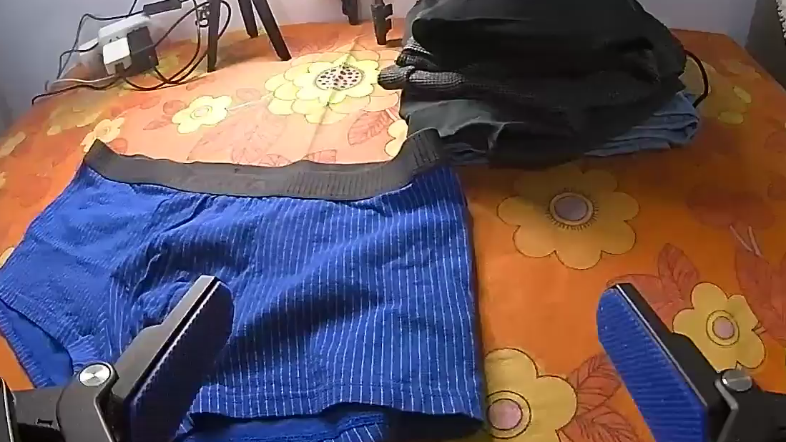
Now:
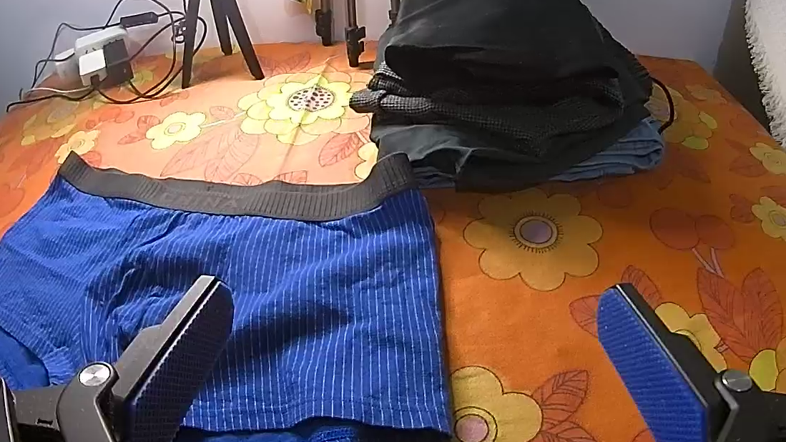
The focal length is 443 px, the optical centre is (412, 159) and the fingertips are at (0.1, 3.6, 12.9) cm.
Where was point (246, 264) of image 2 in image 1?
[274, 246]
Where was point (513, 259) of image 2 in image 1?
[549, 237]
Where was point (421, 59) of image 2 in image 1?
[450, 33]
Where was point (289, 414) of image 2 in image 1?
[316, 399]
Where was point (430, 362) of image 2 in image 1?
[463, 345]
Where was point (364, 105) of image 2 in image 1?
[392, 81]
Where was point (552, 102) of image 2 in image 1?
[585, 75]
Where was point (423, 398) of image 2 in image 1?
[455, 382]
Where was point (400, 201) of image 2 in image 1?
[431, 178]
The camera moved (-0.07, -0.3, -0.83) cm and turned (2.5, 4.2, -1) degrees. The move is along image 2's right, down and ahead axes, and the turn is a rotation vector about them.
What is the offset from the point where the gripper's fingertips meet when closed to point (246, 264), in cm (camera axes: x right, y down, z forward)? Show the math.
Match in image 1: (274, 246)
Lens distortion: too large to triangulate
Depth ≈ 27.1 cm
Right of the camera ≈ -10.9 cm
Down from the camera ≈ 7.0 cm
From the fingertips = (right, down, depth) - fingertips = (-10.9, 7.0, 27.1) - (0.1, 3.6, 12.9) = (-11.0, 3.4, 14.2) cm
Between the fingers? no
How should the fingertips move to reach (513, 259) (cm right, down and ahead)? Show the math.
Match in image 1: (549, 237)
Lens distortion: small
With the camera's turn undone = (549, 237) rotated by (-2.5, -4.2, 1) degrees = (514, 257)
Disparity in y = 257 - 259 = -2 px, too small to triangulate
Depth ≈ 29.0 cm
Right of the camera ≈ 6.9 cm
Down from the camera ≈ 6.9 cm
From the fingertips = (right, down, depth) - fingertips = (6.9, 6.9, 29.0) - (0.1, 3.6, 12.9) = (6.8, 3.3, 16.1) cm
Between the fingers? no
